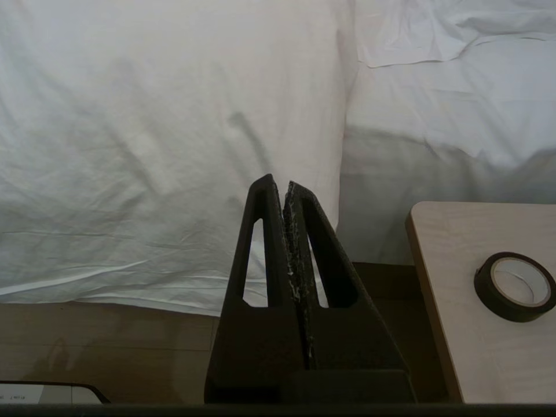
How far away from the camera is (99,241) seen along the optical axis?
0.35 metres

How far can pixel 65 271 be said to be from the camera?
0.37m

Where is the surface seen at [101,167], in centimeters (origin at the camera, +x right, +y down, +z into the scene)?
(-15.0, -3.5, 30.8)

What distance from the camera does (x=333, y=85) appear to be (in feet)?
1.07

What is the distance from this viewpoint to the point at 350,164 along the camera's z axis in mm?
398

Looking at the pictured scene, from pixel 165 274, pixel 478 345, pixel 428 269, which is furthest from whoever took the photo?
pixel 165 274

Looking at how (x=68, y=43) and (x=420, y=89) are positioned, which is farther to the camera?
(x=420, y=89)

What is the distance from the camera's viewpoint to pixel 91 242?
13.66 inches

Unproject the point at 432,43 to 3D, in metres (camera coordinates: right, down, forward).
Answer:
(0.161, -0.173, 0.401)

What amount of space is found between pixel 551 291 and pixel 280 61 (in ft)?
0.93

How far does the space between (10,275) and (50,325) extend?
476 millimetres

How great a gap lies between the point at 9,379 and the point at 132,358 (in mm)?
231

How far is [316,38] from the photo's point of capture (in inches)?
12.68

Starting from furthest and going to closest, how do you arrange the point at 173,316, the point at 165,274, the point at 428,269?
1. the point at 173,316
2. the point at 165,274
3. the point at 428,269

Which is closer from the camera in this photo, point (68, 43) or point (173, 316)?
point (68, 43)

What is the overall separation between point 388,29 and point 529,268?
27.8cm

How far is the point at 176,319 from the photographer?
788 millimetres

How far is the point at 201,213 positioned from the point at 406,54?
0.891 feet

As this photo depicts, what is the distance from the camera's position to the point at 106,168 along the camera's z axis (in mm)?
309

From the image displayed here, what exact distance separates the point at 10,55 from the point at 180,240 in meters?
0.21

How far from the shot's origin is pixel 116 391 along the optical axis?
689 millimetres

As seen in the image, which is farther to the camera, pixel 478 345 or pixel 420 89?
pixel 420 89

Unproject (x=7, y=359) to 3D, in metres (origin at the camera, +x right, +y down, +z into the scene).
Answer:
(-0.535, 0.299, 0.705)
